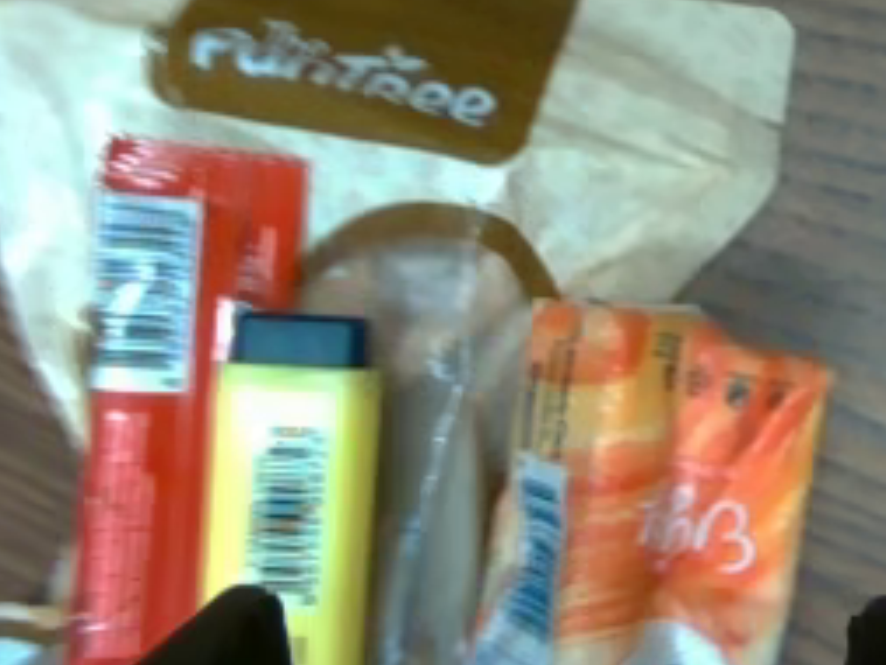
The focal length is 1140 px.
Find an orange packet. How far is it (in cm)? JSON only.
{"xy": [670, 418], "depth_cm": 18.1}
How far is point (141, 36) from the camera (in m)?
0.20
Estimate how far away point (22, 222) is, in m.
0.21
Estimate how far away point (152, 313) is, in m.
0.19
